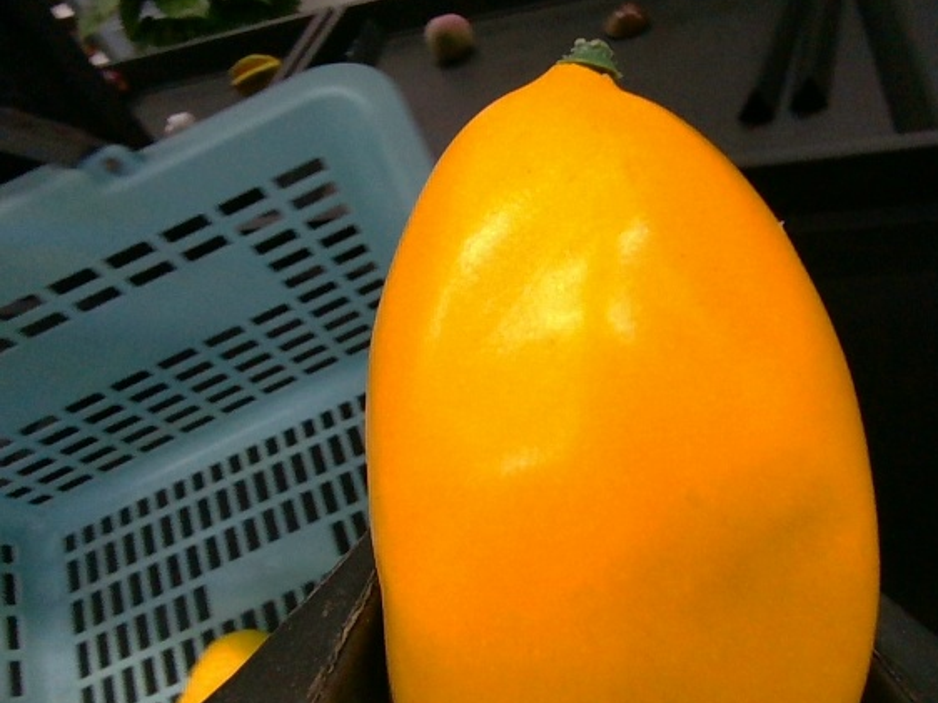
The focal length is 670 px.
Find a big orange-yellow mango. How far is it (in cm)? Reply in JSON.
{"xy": [618, 429], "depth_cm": 5.9}
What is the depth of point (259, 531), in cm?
40.4
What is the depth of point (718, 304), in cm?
6.2
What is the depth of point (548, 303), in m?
0.061
